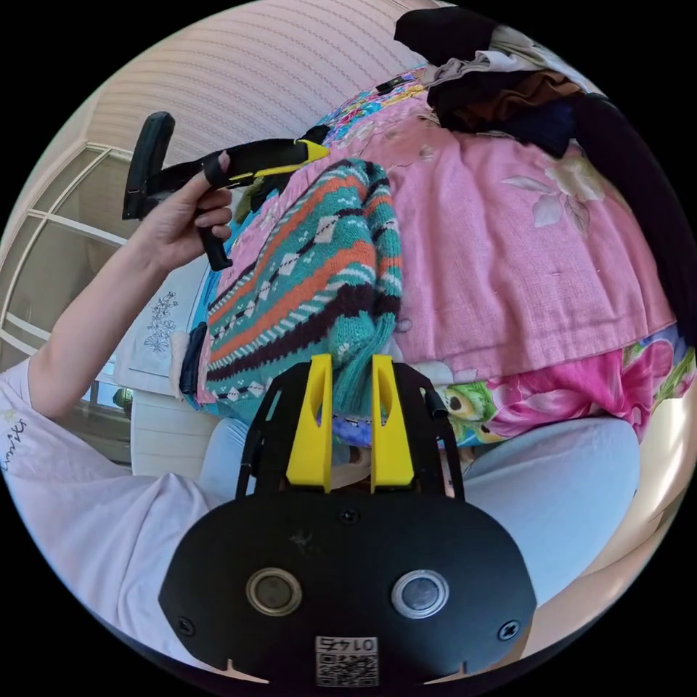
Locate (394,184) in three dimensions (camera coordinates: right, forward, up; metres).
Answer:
(0.062, 0.220, 0.238)

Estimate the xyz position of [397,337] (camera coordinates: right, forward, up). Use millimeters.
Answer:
(46, 191, 18)

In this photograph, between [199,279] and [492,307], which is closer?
[492,307]

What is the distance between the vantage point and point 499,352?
138 mm

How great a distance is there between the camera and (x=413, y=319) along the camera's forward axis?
182 mm

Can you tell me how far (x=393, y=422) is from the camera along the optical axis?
77 millimetres

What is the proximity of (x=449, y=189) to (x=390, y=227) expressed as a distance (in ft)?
0.298

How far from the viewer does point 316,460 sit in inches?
2.52

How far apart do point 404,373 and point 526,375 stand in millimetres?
117

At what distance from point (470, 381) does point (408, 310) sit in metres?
0.086

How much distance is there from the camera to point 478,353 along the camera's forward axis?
0.149 metres

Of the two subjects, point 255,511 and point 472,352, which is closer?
point 255,511

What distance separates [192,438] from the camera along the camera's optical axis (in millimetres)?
1163

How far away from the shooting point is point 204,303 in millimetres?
1107

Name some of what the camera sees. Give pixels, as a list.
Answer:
- folded green sweater [311,268]

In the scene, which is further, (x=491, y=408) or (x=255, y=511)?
(x=491, y=408)

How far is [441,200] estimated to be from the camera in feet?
0.560

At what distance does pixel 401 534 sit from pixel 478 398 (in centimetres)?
15.3
